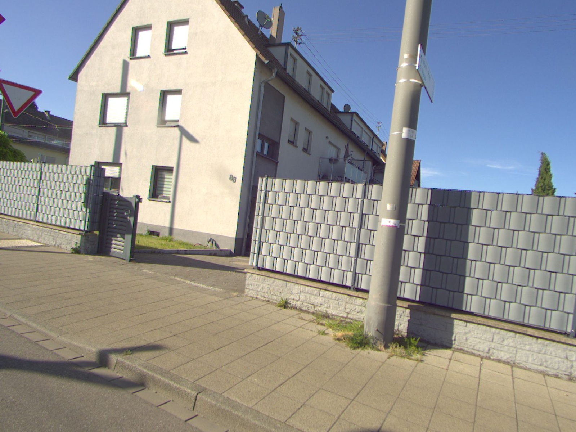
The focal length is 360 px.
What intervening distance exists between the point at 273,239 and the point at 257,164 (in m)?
8.30

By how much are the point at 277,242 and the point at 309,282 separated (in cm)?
81

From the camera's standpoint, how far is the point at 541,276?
380cm

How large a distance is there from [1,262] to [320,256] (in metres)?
6.08

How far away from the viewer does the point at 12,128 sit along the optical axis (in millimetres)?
45965

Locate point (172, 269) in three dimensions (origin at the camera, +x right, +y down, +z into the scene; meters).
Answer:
(-2.36, 1.07, 7.45)

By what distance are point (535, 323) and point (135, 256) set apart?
7.97 metres

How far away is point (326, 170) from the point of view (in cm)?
1861

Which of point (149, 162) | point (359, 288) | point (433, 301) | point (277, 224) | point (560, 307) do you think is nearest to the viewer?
point (560, 307)

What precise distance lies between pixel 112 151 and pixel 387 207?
48.8 ft

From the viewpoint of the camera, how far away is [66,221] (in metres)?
8.69

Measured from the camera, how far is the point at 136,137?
15.3 meters

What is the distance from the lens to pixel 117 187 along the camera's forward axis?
19.0m

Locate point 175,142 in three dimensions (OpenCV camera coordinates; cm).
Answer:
(-439, -279, 1430)

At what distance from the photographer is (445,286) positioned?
430 cm

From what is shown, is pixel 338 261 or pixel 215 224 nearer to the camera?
pixel 338 261

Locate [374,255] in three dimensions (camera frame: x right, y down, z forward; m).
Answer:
(1.18, 0.52, 4.77)

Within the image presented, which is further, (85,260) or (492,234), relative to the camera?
(85,260)

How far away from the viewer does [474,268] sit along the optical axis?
4.15 m

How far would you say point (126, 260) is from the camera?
26.1 feet

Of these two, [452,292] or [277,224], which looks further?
[277,224]

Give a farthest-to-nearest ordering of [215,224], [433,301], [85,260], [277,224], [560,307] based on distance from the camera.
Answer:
[215,224], [85,260], [277,224], [433,301], [560,307]

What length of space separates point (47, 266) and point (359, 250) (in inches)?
233
